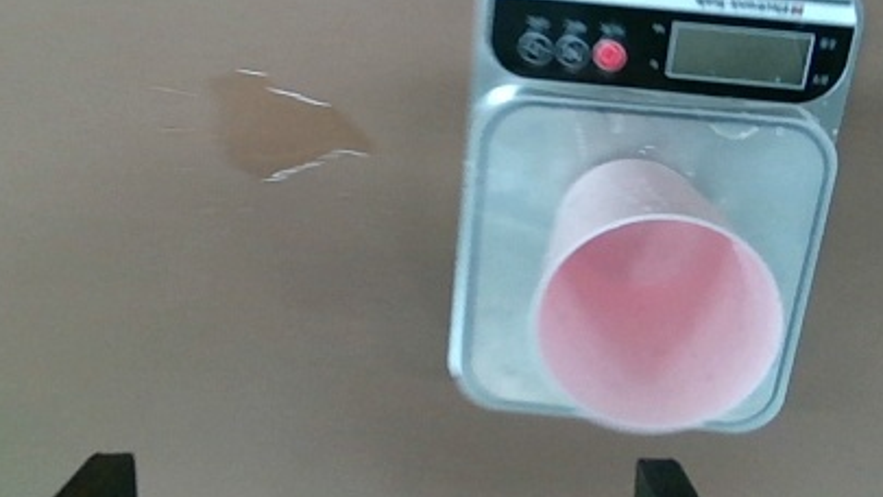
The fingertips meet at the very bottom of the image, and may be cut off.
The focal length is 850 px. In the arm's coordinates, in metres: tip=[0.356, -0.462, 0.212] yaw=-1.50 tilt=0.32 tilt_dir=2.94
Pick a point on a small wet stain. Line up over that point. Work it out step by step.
Small wet stain: at (284, 131)
Where the gripper would land: (462, 107)
Gap right in the image ~ -0.080 m
Gap up in the image ~ -0.012 m
Image right, in the arm's axes = (cos(yaw), sin(yaw)) = (cos(-1.50), sin(-1.50)) = (0.071, -0.997)
Image up, in the arm's axes = (-sin(yaw), cos(yaw)) = (0.997, 0.071)
Move = gap right * image right + gap up * image up = -0.080 * (0.071, -0.997) + (-0.012) * (0.997, 0.071) = (-0.018, 0.079) m
Target = tip + move = (0.356, -0.462) + (-0.018, 0.079) = (0.338, -0.383) m
Distance to move = sqrt((-0.018)**2 + 0.079**2) = 0.081 m
Lined up before the move (within 0.02 m)? 0.081 >= 0.02, so no
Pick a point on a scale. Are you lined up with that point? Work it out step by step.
Scale: at (709, 70)
Where the gripper would land: (462, 107)
Gap right in the image ~ 0.098 m
Gap up in the image ~ 0.023 m
Image right, in the arm's axes = (cos(yaw), sin(yaw)) = (cos(-1.50), sin(-1.50)) = (0.071, -0.997)
Image up, in the arm's axes = (-sin(yaw), cos(yaw)) = (0.997, 0.071)
Move = gap right * image right + gap up * image up = 0.098 * (0.071, -0.997) + 0.023 * (0.997, 0.071) = (0.030, -0.096) m
Target = tip + move = (0.356, -0.462) + (0.030, -0.096) = (0.386, -0.558) m
Distance to move = sqrt(0.030**2 + (-0.096)**2) = 0.101 m
Lined up (within 0.02 m)? 0.101 >= 0.02, so no
